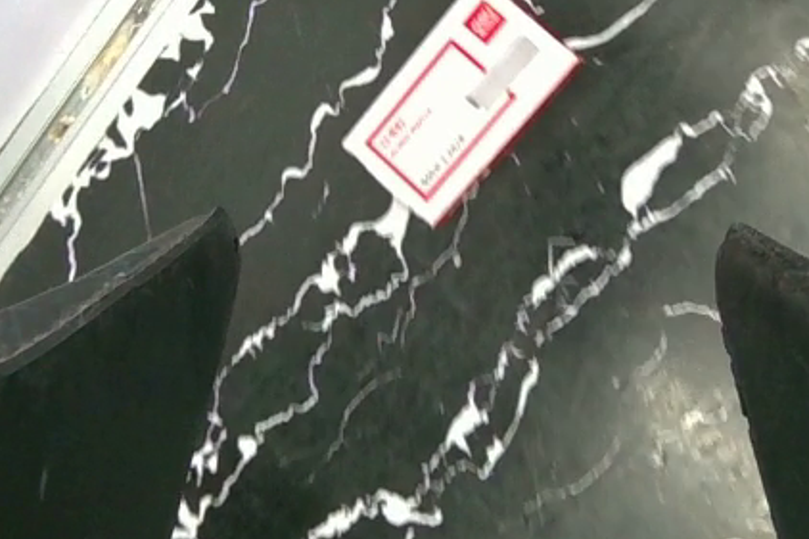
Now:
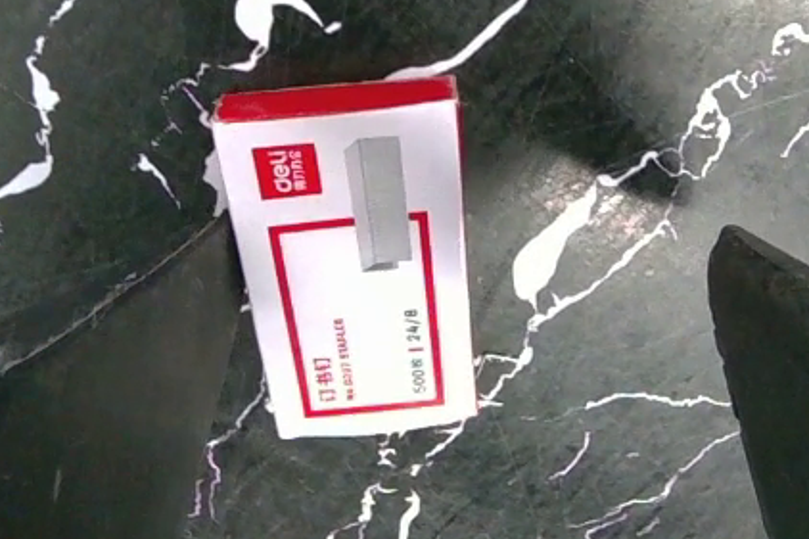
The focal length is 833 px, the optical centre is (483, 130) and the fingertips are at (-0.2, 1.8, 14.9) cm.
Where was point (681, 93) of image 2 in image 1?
[738, 76]
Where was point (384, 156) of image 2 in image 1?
[526, 53]
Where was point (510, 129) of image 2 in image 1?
[631, 84]
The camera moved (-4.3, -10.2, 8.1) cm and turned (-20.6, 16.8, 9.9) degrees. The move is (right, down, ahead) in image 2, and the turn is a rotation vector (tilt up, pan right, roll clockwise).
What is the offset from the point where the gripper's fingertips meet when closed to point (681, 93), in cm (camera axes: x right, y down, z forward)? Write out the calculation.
Match in image 1: (738, 76)
Lens distortion: small
Without the rotation = (738, 76) rotated by (20.6, -16.8, -9.9) degrees = (456, -263)
Shift in y = -263 - 93 = -356 px
Pixels from centre = -263 - 130 = -393 px
Depth = (focal length * move down - pixels from centre * move ahead) / shift = (833 * (-10.2) - (-393) * 8.1) / (-356) = (-8496.6 - (-3183.3)) / (-356) = -5313.3 / (-356) = 14.9 cm
Right of the camera = (x - centre x) * depth / focal length = (681 - 483) * 14.9 / 833 = 3.5 cm
Down from the camera = (y - centre y) * depth / focal length = (93 - 130) * 14.9 / 833 = -0.7 cm
Offset = (right, down, depth) - fingertips = (3.5, -0.7, 14.9) - (-0.2, 1.8, 14.9) = (3.7, -2.5, 0.0) cm
Would the fingertips close on that exact spot? no
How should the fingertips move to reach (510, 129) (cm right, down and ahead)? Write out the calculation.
Match in image 1: (631, 84)
Lens distortion: small
Without the rotation = (631, 84) rotated by (20.6, -16.8, -9.9) degrees = (347, -242)
Shift in y = -242 - 129 = -371 px
Pixels from centre = -242 - 130 = -372 px
Depth = (focal length * move down - pixels from centre * move ahead) / shift = (833 * (-10.2) - (-372) * 8.1) / (-371) = (-8496.6 - (-3013.2)) / (-371) = -5483.4 / (-371) = 14.8 cm
Right of the camera = (x - centre x) * depth / focal length = (510 - 483) * 14.8 / 833 = 0.5 cm
Down from the camera = (y - centre y) * depth / focal length = (129 - 130) * 14.8 / 833 = 0.0 cm
Offset = (right, down, depth) - fingertips = (0.5, 0.0, 14.8) - (-0.2, 1.8, 14.9) = (0.7, -1.8, -0.1) cm
Would the fingertips close on that exact spot? maybe
